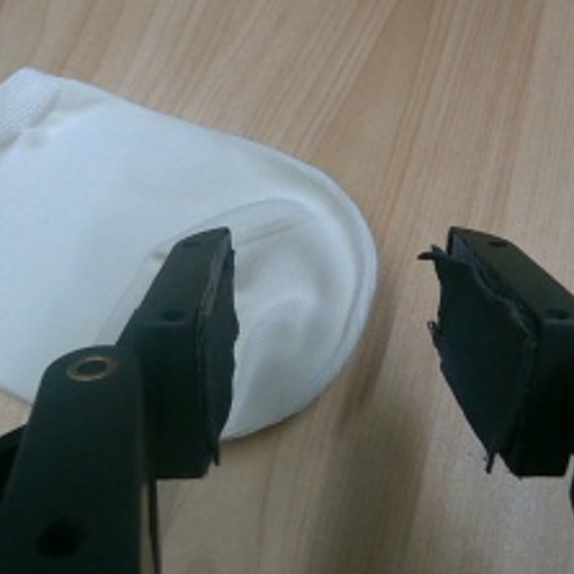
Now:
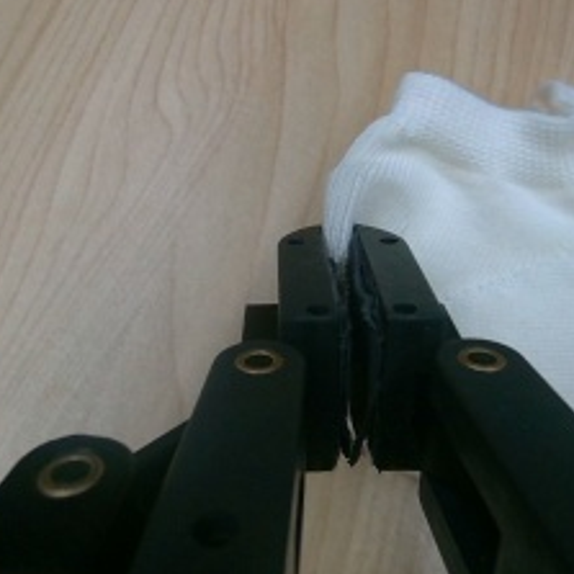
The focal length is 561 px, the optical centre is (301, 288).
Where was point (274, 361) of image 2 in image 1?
on the gripper
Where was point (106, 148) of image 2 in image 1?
out of view
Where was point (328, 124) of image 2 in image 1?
[26, 61]
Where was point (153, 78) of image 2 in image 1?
out of view
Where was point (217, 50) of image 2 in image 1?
out of view
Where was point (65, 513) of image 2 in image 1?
on the gripper
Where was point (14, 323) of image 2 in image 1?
out of view
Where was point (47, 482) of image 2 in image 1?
on the gripper
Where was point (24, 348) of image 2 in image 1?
out of view
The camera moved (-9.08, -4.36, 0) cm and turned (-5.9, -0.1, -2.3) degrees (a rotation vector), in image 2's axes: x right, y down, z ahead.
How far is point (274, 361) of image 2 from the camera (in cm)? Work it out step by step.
Match in image 1: it moves with the camera, so can't triangulate
Depth ≈ 7.5 cm
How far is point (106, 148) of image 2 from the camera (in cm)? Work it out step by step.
Match in image 1: out of view, so can't triangulate
Depth ≈ 16.5 cm
